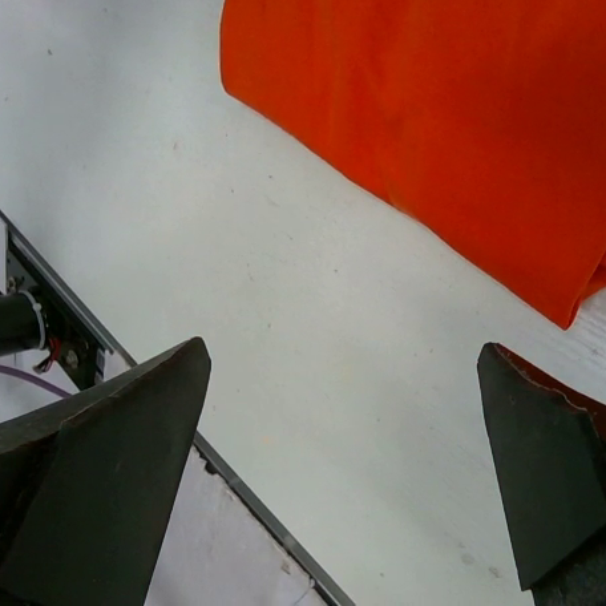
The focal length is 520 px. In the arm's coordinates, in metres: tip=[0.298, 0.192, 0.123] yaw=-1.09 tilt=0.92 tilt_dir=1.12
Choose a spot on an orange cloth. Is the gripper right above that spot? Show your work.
Orange cloth: at (537, 110)
Where the gripper would land: (500, 296)
Offset right in the picture ≈ 0.021 m
Offset up in the picture ≈ 0.075 m
Picture right, in the arm's axes = (cos(yaw), sin(yaw)) = (cos(-1.09), sin(-1.09)) = (0.462, -0.887)
Picture up, in the arm's axes = (-sin(yaw), cos(yaw)) = (0.887, 0.462)
Move = offset right · picture right + offset up · picture up = 0.021 · (0.462, -0.887) + 0.075 · (0.887, 0.462) = (0.076, 0.016) m
New position = tip + move = (0.298, 0.192) + (0.076, 0.016) = (0.374, 0.208) m
Length of the move = √(0.076² + 0.016²) = 0.078 m
Lined up (within 0.02 m)? 0.078 ≥ 0.02, so no
